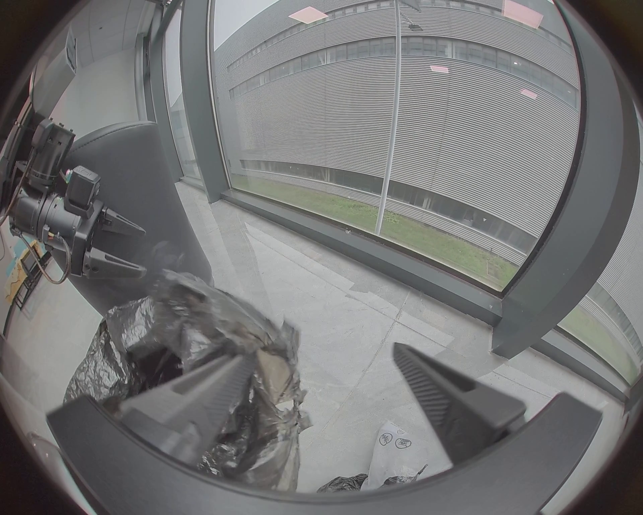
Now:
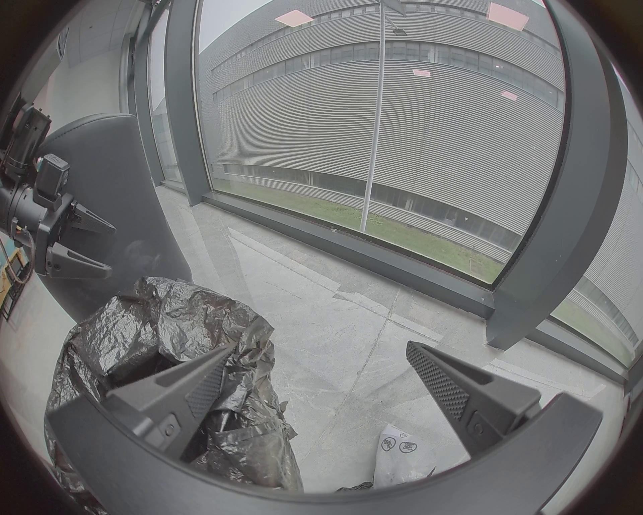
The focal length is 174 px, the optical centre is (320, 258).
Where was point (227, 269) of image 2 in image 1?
[245, 267]
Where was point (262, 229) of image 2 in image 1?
[279, 228]
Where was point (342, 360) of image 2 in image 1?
[349, 358]
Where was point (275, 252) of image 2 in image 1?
[290, 252]
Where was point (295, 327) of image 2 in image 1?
[308, 324]
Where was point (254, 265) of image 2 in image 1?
[271, 263]
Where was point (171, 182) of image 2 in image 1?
[190, 178]
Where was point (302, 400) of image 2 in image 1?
[310, 392]
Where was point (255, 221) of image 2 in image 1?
[272, 220]
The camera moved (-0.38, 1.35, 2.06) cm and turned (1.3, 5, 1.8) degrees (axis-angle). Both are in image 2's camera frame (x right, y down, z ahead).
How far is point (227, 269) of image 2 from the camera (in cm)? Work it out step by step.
Same point in image 1: (245, 267)
Lens distortion: too large to triangulate
Depth by eye ≈ 47.3 cm
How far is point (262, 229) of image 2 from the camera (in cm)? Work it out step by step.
Same point in image 1: (279, 228)
Lens distortion: small
Without the rotation = (279, 228) rotated by (-1.3, -5, -1.8) degrees = (262, 233)
Shift in y = 233 - 229 = 4 px, too small to triangulate
Depth by eye ≈ 63.6 cm
